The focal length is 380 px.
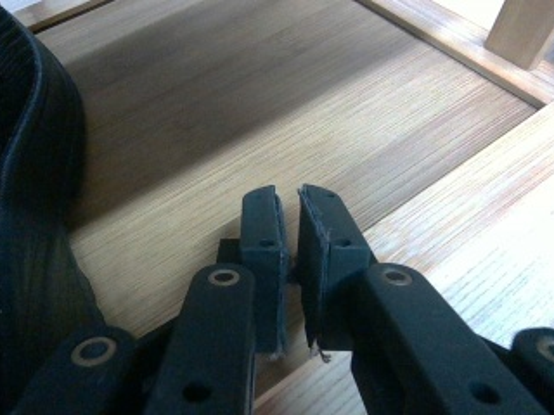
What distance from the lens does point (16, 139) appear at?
0.330 feet

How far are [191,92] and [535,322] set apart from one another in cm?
14.5

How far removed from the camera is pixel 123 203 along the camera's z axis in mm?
132

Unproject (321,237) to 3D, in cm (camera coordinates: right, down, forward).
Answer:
(0.9, 0.6, 7.8)

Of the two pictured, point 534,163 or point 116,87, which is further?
point 116,87

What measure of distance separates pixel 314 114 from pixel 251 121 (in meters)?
0.025

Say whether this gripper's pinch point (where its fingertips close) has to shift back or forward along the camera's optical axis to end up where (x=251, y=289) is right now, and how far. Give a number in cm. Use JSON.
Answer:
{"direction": "back", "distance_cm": 4.7}

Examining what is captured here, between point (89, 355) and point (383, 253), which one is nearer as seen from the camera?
point (89, 355)

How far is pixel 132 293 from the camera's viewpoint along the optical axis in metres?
0.115

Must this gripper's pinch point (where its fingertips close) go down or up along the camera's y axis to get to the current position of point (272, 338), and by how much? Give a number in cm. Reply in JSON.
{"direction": "down", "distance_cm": 2.0}

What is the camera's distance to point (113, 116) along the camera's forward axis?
0.156m

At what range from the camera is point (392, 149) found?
138 millimetres

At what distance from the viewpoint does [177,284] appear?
0.115 metres

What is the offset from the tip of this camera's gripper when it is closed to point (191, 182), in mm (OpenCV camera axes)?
(-34, -17, 22)

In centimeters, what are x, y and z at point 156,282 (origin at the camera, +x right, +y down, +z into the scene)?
(-3.8, 2.4, 11.6)

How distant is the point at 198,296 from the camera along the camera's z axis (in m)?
0.064

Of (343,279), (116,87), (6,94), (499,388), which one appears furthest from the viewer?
(116,87)

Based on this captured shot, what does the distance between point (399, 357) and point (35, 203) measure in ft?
0.317

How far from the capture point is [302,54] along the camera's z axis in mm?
168

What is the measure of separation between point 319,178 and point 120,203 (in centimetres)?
7.2

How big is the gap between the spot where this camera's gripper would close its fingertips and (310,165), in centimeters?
3.4

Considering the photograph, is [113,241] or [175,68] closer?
[113,241]

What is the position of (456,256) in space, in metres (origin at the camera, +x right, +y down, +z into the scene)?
(0.055, 0.015, 0.119)

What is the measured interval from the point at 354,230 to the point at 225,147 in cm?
7.8

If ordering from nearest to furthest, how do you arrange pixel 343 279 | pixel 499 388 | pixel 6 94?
pixel 499 388 < pixel 343 279 < pixel 6 94

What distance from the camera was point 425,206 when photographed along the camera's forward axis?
119mm

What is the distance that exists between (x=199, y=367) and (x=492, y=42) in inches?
6.43
